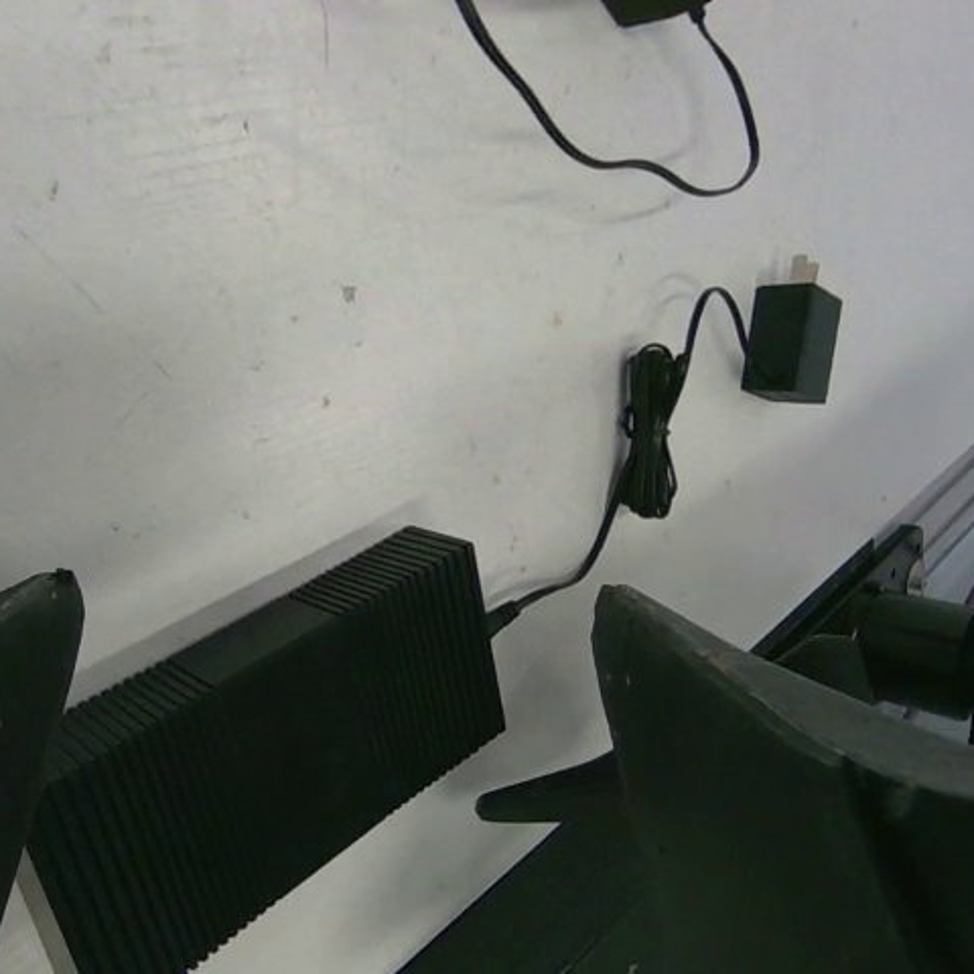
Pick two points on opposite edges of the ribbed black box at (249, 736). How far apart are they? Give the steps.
Actual span ≈ 6.9 cm
Edges: (195, 642), (323, 863)
Span in the image = sqrt((323 - 195)^2 + (863 - 642)^2) = 255 px
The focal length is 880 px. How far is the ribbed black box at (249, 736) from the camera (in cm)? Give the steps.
Distance from the camera = focal length * actual span / span in the image = 880 * 6.9 / 255 = 23.8 cm
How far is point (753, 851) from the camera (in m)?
0.087
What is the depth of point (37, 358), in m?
0.195
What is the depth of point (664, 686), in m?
0.113
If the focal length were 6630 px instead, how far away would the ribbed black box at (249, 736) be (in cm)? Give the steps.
Distance from the camera = focal length * actual span / span in the image = 6630 * 6.9 / 255 = 179.4 cm
